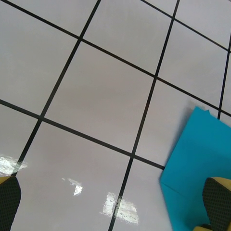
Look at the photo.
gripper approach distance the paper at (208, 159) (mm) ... 112
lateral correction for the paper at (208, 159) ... right
